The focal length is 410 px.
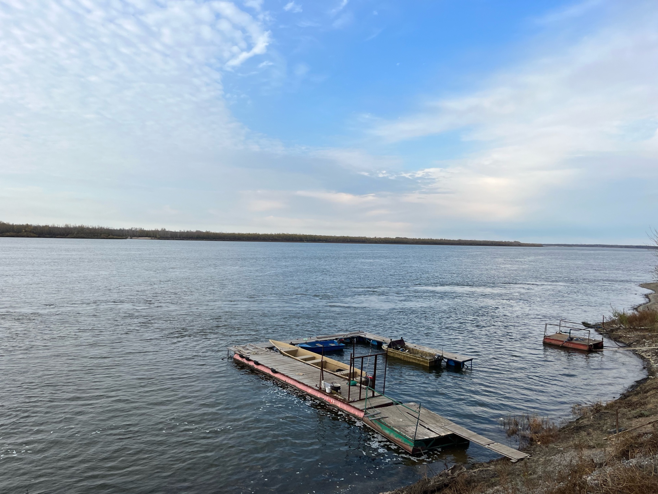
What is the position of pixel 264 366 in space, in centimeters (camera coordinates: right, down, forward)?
(-421, 780, 2641)

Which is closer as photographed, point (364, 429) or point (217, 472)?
point (217, 472)

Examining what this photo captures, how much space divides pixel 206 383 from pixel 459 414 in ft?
46.8

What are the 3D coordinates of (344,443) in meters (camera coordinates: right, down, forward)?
(0.67, 8.29, 17.17)

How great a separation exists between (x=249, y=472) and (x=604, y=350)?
32049 millimetres

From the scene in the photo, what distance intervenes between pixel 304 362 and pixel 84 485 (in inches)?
583

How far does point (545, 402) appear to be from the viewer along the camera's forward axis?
877 inches

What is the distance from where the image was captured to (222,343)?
3331 cm

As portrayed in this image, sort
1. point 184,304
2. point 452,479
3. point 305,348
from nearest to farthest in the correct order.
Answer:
point 452,479 → point 305,348 → point 184,304

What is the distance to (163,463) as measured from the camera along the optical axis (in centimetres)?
1525

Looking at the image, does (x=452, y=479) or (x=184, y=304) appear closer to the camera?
(x=452, y=479)

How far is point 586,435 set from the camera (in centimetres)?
1636

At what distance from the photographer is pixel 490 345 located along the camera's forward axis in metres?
35.0

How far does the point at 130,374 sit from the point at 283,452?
1341 centimetres

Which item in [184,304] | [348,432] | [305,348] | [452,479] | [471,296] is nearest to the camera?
[452,479]

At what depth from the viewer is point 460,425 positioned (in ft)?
60.6

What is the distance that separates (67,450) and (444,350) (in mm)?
26129

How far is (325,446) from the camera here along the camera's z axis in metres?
16.9

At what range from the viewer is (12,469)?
14578 millimetres

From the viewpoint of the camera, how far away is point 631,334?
36562mm

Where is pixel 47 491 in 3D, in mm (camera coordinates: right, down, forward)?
(-9351, 8120, 13484)

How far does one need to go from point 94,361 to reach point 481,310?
43788 millimetres
